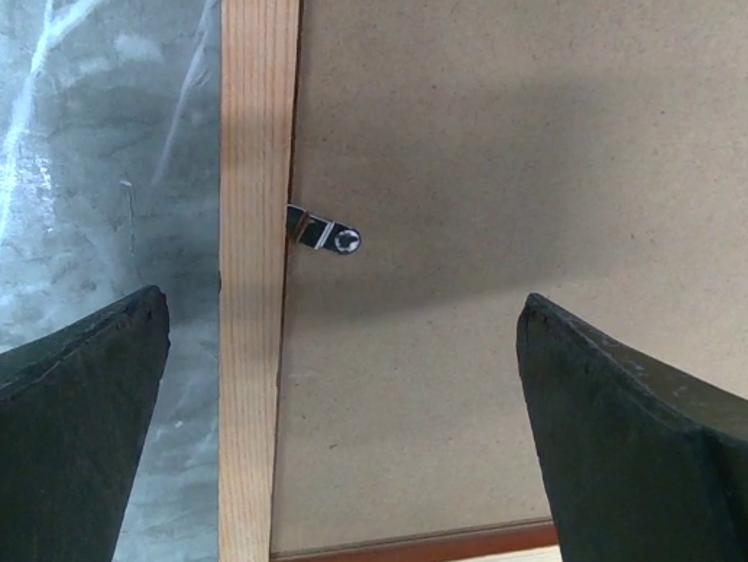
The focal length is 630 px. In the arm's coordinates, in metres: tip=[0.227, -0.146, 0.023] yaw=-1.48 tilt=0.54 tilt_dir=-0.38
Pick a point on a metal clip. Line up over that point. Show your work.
Metal clip: pixel (316, 232)
Going straight down, the gripper lands at: (330, 277)
Offset right in the image ~ -0.003 m
Offset up in the image ~ 0.012 m
Image right, in the arm's axes = (cos(yaw), sin(yaw)) = (cos(-1.48), sin(-1.48)) = (0.091, -0.996)
Image up, in the arm's axes = (-sin(yaw), cos(yaw)) = (0.996, 0.091)
Move = offset right * image right + offset up * image up = -0.003 * (0.091, -0.996) + 0.012 * (0.996, 0.091) = (0.012, 0.004) m
Target = tip + move = (0.227, -0.146) + (0.012, 0.004) = (0.239, -0.142) m
Distance to move = sqrt(0.012**2 + 0.004**2) = 0.013 m
Lined up already (within 0.02 m)? 0.013 < 0.02, so yes
